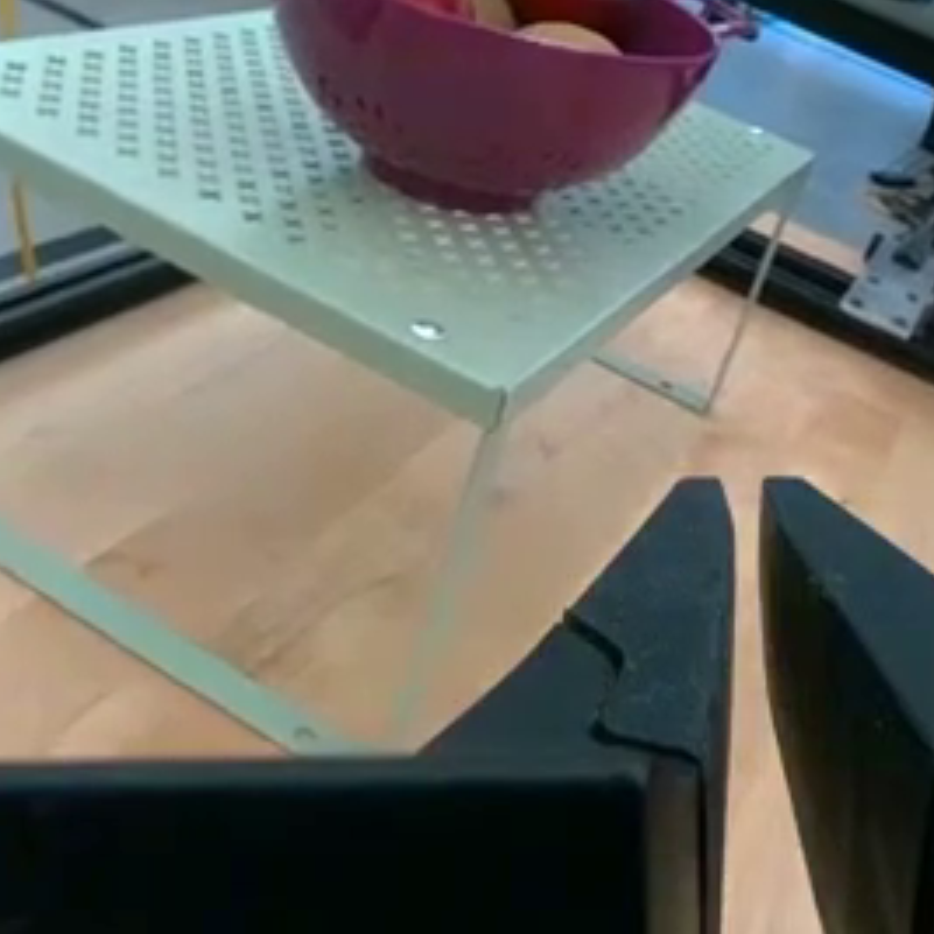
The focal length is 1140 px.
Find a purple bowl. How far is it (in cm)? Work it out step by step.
Pixel: (494, 117)
Opposite edges: (294, 64), (676, 112)
Apparent span = sqrt((676 - 294)**2 + (112 - 64)**2) = 385 px
Real span ~ 11.6 cm
Depth = focal length * real span / apparent span = 1140 * 11.6 / 385 = 34.3 cm
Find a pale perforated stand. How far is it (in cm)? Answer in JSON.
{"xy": [152, 120], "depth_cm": 36.0}
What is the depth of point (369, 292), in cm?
30.4
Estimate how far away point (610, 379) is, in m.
0.615
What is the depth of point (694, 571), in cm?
8.3
